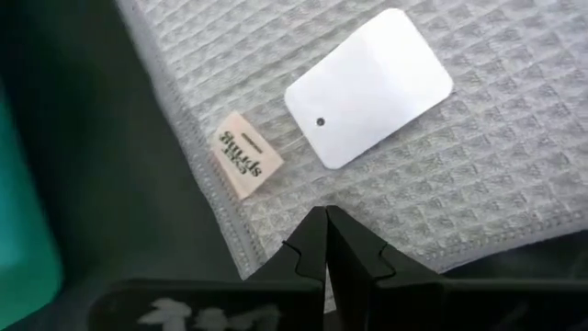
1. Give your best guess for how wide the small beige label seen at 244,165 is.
3.1 cm
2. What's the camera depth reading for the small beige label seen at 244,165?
12.4 cm
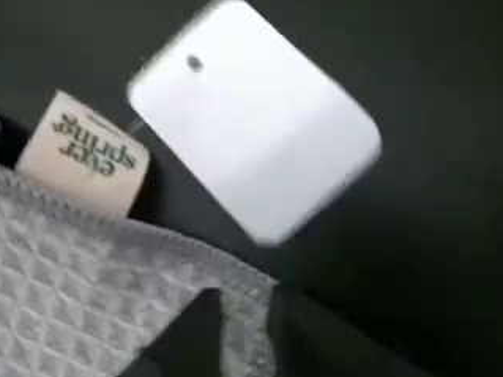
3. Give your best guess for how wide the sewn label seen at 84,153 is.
1.8 cm
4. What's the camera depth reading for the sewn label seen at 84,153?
11.1 cm
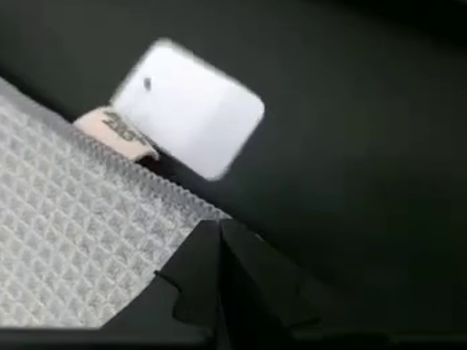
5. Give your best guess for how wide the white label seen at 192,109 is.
3.8 cm
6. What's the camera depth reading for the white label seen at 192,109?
16.7 cm
